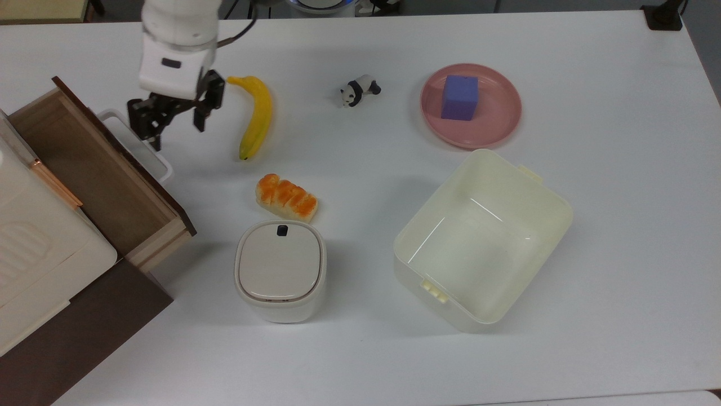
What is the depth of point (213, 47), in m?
0.619
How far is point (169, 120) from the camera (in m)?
0.707
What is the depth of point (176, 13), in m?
0.546
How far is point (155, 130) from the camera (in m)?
0.711
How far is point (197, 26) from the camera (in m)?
0.573
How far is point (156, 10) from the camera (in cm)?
55.0
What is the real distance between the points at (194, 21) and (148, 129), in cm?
20.9
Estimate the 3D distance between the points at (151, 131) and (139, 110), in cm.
5.8
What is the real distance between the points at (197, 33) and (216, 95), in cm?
17.8
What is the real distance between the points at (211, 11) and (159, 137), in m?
0.240
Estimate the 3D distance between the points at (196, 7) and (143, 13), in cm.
7.8
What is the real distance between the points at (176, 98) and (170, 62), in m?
0.085
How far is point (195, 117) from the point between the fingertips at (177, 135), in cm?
4.0
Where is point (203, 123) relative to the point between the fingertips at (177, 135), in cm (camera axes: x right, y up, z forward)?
3.8, 1.9, 0.6
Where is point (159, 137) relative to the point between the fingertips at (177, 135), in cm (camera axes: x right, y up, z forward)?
-0.9, -0.9, -4.8
